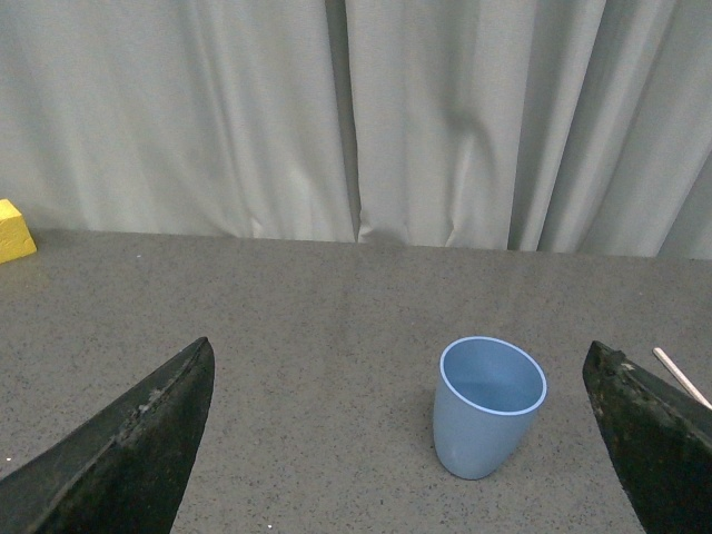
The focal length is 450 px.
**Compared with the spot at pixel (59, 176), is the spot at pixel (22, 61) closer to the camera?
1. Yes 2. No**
1.

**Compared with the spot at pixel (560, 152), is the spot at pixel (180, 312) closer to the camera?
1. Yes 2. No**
1.

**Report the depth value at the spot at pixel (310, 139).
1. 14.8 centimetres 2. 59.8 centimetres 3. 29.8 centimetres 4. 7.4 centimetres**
2.

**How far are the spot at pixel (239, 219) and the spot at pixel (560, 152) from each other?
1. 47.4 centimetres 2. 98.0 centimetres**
1.

